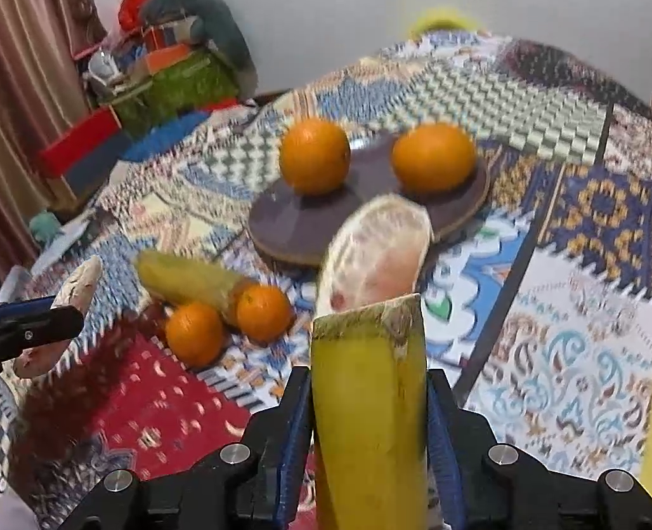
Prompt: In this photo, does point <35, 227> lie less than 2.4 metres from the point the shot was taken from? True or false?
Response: true

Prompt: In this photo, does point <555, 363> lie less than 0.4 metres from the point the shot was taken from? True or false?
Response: true

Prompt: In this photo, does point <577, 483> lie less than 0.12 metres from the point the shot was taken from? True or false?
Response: true

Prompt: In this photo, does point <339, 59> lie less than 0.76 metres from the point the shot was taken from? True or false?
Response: false

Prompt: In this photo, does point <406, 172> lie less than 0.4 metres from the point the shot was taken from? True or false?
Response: true

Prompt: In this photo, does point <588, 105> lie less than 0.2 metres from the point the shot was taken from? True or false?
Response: false

